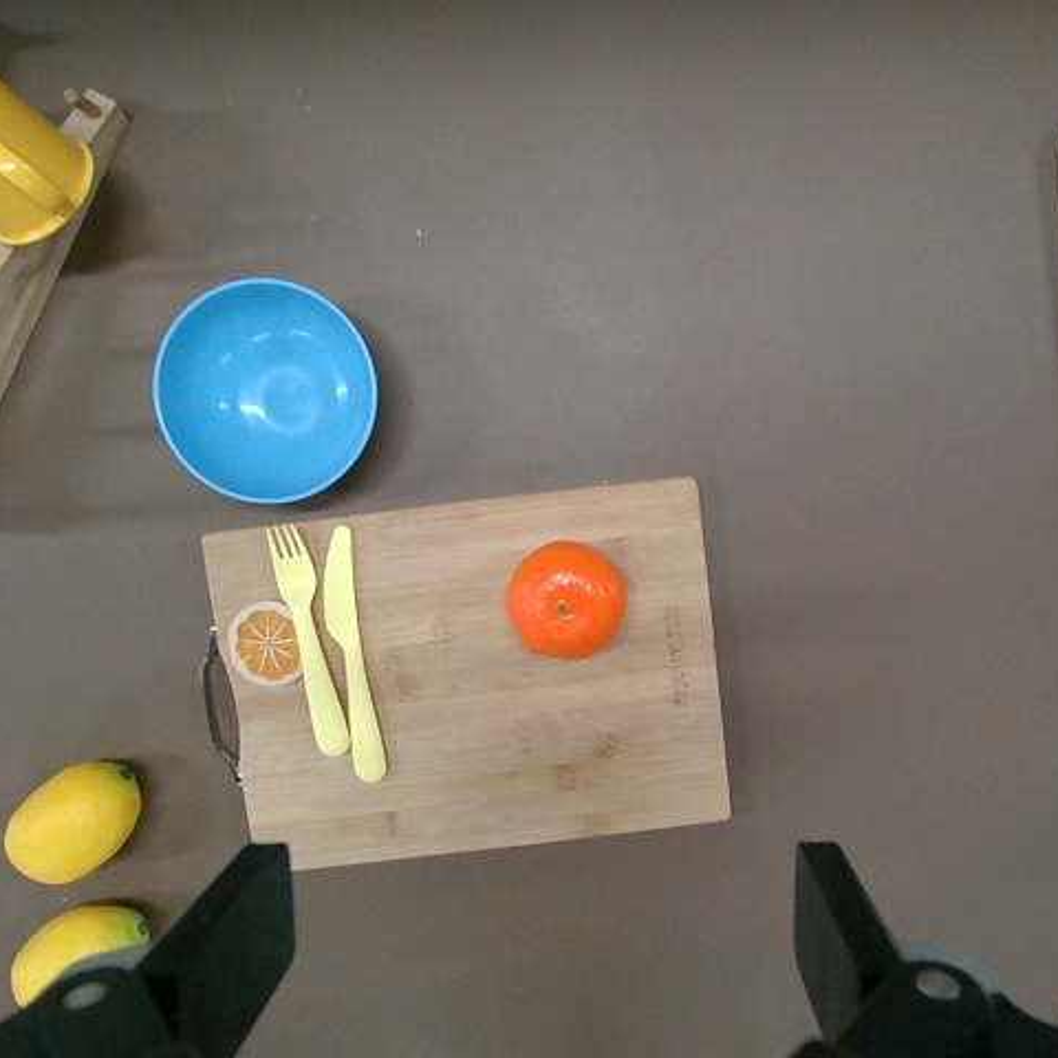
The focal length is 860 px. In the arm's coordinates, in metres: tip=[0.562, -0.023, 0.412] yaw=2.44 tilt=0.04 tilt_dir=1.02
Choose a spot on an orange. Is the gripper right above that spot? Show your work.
Orange: at (565, 596)
Going straight down, the gripper lands at: (579, 565)
Error right in the picture ~ -0.008 m
Error up in the picture ~ -0.016 m
Picture right, in the arm's axes = (cos(yaw), sin(yaw)) = (cos(2.44), sin(2.44)) = (-0.764, 0.645)
Picture up, in the arm's axes = (-sin(yaw), cos(yaw)) = (-0.645, -0.764)
Move = error right * picture right + error up * picture up = -0.008 * (-0.764, 0.645) + (-0.016) * (-0.645, -0.764) = (0.016, 0.007) m
Goal = tip + move = (0.562, -0.023) + (0.016, 0.007) = (0.578, -0.016) m
Length of the move = sqrt(0.016**2 + 0.007**2) = 0.017 m
Lined up (within 0.02 m)? 0.017 < 0.02, so yes
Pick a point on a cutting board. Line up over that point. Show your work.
Cutting board: at (516, 748)
Going straight down, the gripper lands at: (579, 565)
Error right in the picture ~ -0.047 m
Error up in the picture ~ -0.132 m
Picture right, in the arm's axes = (cos(yaw), sin(yaw)) = (cos(2.44), sin(2.44)) = (-0.764, 0.645)
Picture up, in the arm's axes = (-sin(yaw), cos(yaw)) = (-0.645, -0.764)
Move = error right * picture right + error up * picture up = -0.047 * (-0.764, 0.645) + (-0.132) * (-0.645, -0.764) = (0.121, 0.071) m
Goal = tip + move = (0.562, -0.023) + (0.121, 0.071) = (0.683, 0.048) m
Length of the move = sqrt(0.121**2 + 0.071**2) = 0.140 m
Lined up before the move (within 0.02 m)? 0.140 >= 0.02, so no
